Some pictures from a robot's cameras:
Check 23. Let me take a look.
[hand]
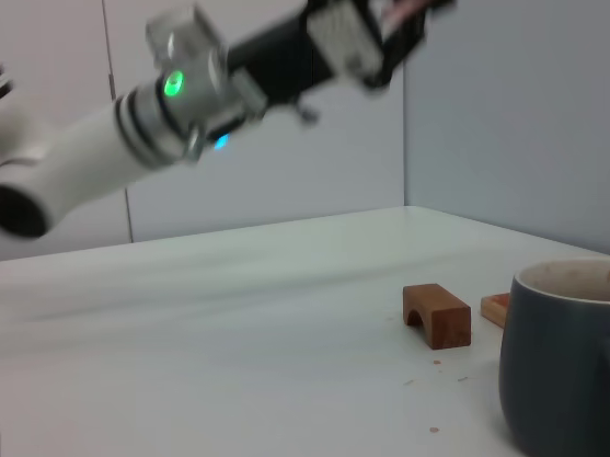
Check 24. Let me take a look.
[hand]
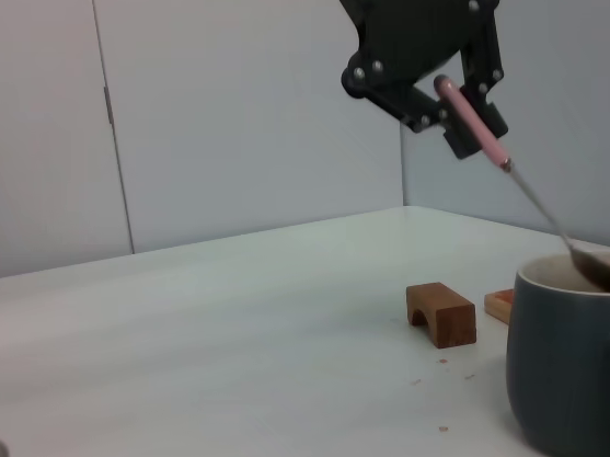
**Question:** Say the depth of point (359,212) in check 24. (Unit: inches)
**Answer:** about 38.4 inches

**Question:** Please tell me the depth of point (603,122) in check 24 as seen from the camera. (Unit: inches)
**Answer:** about 26.7 inches

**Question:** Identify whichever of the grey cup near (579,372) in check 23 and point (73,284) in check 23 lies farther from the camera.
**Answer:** point (73,284) in check 23

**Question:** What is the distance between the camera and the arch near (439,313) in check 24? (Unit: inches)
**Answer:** about 18.1 inches

